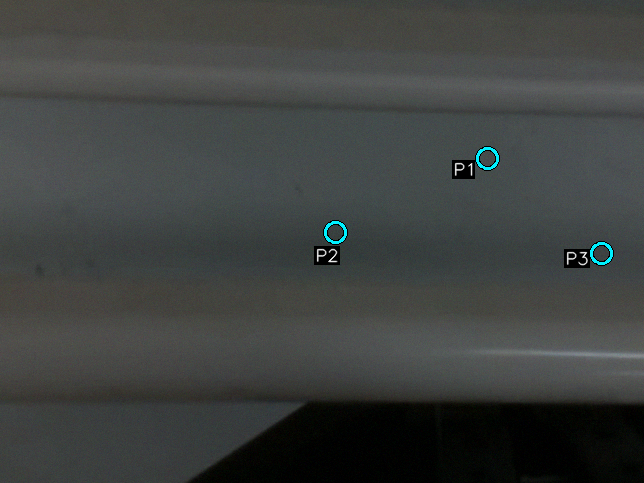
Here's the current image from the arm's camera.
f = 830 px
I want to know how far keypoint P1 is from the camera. ~29.6 cm
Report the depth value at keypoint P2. ~28.5 cm
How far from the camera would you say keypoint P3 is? ~29.2 cm
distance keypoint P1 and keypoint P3 ~5.2 cm
